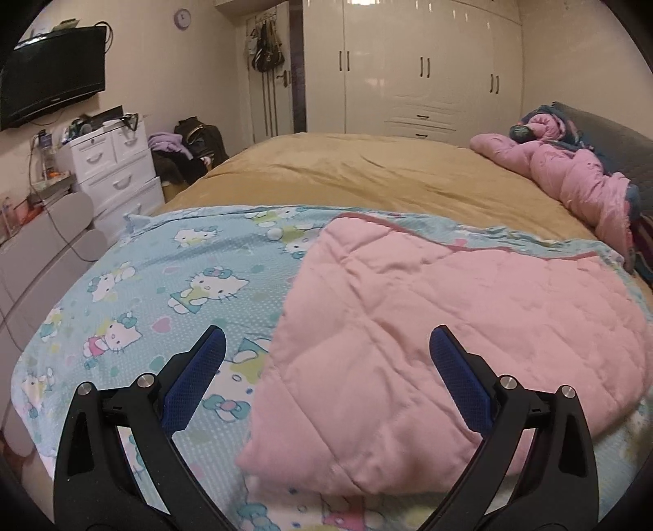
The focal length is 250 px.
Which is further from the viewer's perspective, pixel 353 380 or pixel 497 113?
pixel 497 113

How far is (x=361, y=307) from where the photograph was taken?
0.21 metres

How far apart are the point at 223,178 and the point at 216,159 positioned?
4.120 feet

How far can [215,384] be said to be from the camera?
0.23m

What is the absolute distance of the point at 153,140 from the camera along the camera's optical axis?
3.981 feet

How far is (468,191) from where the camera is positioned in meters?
0.70

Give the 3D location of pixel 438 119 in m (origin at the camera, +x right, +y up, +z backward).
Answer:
(1.161, 1.445, -2.114)

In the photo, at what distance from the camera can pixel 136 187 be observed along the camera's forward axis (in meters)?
1.09

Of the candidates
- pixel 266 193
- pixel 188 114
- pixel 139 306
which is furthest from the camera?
pixel 188 114

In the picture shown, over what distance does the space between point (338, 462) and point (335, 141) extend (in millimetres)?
1446

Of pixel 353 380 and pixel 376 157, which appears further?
pixel 376 157

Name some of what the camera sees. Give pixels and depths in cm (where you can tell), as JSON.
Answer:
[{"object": "wall TV", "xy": [53, 90]}, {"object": "crumpled pink garment", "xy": [571, 176]}, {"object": "tan bedspread", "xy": [367, 172], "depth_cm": 79.6}]

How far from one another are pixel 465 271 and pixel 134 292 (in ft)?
1.59

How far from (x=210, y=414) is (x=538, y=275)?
1.351 feet

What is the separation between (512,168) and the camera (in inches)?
41.65

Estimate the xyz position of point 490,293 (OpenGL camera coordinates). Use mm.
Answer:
(156, -32, -201)

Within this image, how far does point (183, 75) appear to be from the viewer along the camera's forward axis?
5.103ft

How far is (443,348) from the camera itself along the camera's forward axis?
9.7 centimetres
